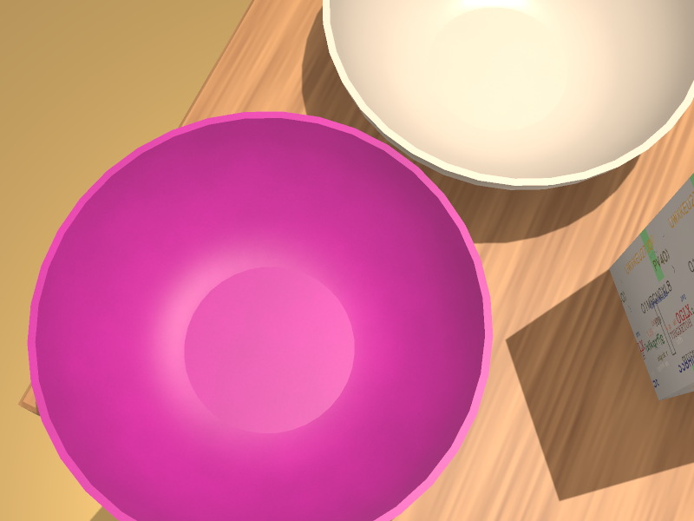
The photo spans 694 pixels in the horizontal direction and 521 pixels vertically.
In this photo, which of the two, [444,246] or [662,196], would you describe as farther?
[662,196]

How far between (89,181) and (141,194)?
0.97m

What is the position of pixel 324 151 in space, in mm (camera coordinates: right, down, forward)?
(-10, -45, 397)

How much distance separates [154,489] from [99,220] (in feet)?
0.36

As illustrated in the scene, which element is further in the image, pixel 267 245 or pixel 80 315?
pixel 267 245

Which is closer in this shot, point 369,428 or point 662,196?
point 369,428

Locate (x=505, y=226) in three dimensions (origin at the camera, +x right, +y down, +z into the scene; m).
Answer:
(0.071, -0.015, 0.427)

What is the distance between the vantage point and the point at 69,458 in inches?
13.52

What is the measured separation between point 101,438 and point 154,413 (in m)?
0.03

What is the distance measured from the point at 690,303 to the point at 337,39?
0.18 m

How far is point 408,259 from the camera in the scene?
399mm

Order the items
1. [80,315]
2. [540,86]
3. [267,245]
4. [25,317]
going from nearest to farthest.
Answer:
[80,315] → [267,245] → [540,86] → [25,317]

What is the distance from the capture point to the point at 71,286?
37.8cm

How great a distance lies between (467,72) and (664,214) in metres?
0.13

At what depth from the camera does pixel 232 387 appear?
399 millimetres

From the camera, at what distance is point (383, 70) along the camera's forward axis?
1.429 feet

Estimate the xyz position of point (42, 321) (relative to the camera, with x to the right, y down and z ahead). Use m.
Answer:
(-0.116, 0.023, 0.362)

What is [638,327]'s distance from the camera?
404 millimetres

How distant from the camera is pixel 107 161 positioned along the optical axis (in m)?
1.33

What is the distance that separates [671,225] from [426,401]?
115mm

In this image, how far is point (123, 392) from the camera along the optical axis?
1.267ft

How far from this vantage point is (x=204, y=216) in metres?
0.41

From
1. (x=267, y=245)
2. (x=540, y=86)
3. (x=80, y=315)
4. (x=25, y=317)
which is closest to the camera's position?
(x=80, y=315)
